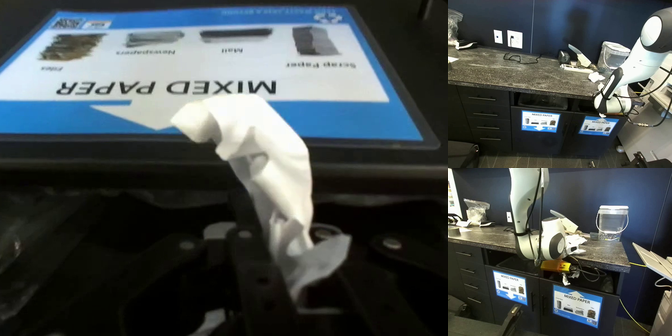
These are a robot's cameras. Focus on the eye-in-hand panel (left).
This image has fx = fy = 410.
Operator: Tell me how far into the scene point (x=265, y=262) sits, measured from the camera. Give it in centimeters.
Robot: ~10.8 centimeters
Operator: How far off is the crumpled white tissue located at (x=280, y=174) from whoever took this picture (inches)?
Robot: ~5.6 inches
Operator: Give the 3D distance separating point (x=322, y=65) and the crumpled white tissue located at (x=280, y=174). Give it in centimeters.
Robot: ~17.6 centimeters
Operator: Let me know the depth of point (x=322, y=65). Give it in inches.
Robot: ~11.6 inches
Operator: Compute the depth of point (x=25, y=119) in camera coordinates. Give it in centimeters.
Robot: ~24.4 centimeters
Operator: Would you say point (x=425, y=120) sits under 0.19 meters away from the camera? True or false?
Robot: false
